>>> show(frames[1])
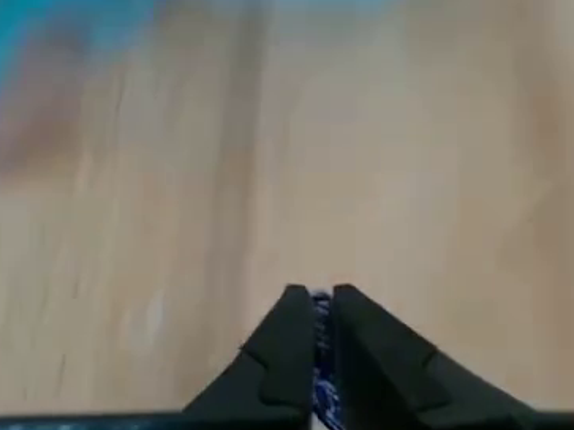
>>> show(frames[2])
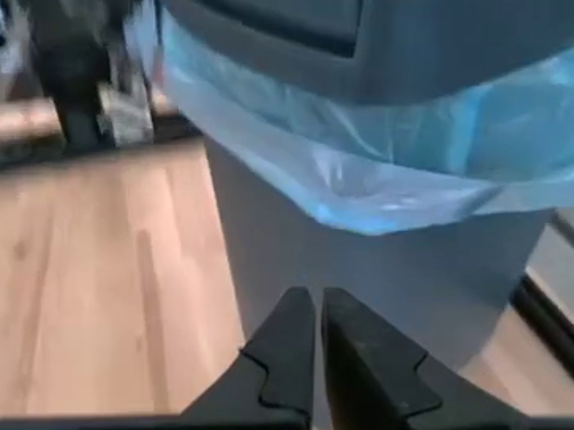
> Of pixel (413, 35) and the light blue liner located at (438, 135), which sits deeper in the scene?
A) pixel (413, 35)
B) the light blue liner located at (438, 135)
B)
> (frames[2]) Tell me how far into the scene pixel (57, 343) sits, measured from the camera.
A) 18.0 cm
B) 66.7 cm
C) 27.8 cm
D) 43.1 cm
D)
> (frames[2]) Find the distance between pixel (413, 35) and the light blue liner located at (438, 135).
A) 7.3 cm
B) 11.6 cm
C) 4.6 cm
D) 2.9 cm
C)
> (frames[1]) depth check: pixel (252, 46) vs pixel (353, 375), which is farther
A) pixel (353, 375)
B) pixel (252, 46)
B)
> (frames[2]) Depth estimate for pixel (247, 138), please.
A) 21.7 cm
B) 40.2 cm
A)
